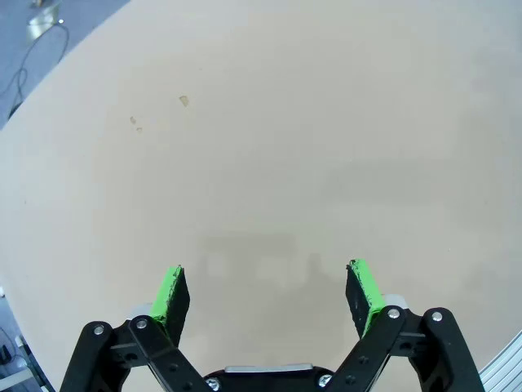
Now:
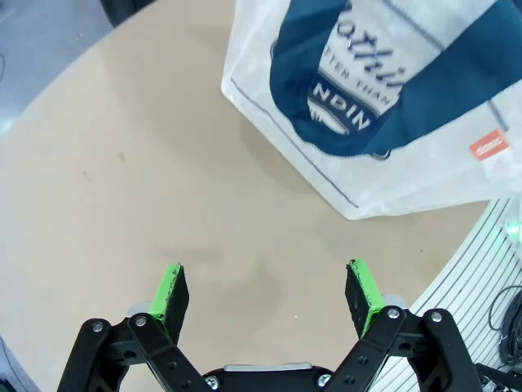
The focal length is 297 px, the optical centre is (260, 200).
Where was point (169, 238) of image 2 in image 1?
[237, 210]
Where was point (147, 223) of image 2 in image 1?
[209, 187]
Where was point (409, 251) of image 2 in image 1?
out of view
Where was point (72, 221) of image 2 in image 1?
[109, 178]
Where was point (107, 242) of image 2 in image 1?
[151, 208]
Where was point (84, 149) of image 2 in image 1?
[136, 89]
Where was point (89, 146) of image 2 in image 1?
[142, 86]
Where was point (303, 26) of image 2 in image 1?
out of view
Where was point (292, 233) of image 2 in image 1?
[409, 220]
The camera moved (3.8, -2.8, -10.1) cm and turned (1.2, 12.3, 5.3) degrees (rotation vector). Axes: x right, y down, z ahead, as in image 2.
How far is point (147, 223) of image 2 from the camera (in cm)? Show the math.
Same point in image 1: (209, 187)
Lens distortion: too large to triangulate
Depth ≈ 34.9 cm
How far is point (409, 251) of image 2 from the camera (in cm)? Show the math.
Same point in image 1: out of view, so can't triangulate
Depth ≈ 36.3 cm
